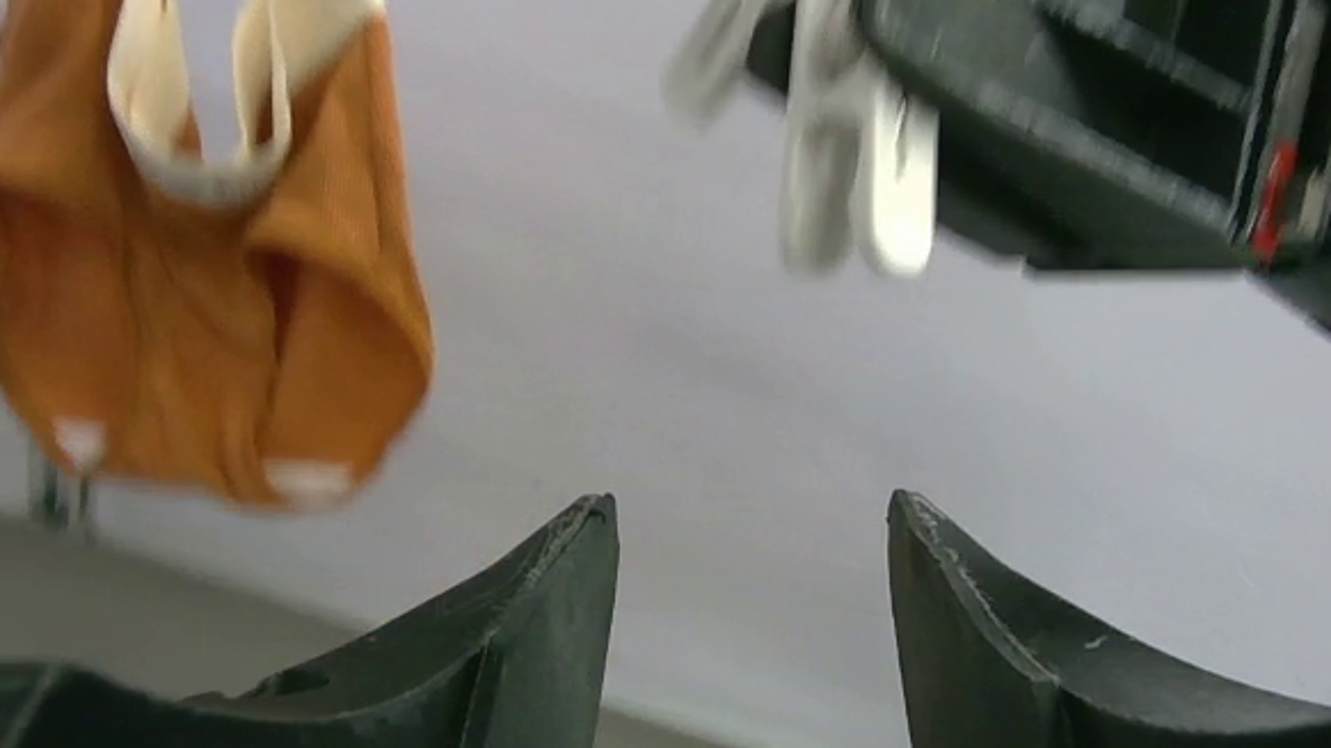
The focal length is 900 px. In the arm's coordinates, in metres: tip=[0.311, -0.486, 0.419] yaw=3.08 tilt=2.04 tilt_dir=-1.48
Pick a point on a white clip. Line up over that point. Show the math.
White clip: at (847, 101)
Going straight down, the gripper lands at: (749, 514)
Gap right in the picture ≈ -0.004 m
Gap up in the picture ≈ 0.003 m
Picture right, in the arm's axes = (cos(yaw), sin(yaw)) = (cos(3.08), sin(3.08)) = (-0.998, 0.062)
Picture up, in the arm's axes = (-sin(yaw), cos(yaw)) = (-0.062, -0.998)
Move = gap right · picture right + gap up · picture up = -0.004 · (-0.998, 0.062) + 0.003 · (-0.062, -0.998) = (0.004, -0.003) m
Target = tip + move = (0.311, -0.486) + (0.004, -0.003) = (0.315, -0.489) m
Distance to move = √(0.004² + (-0.003)²) = 0.005 m
Already lined up (within 0.02 m)? 0.005 < 0.02, so yes
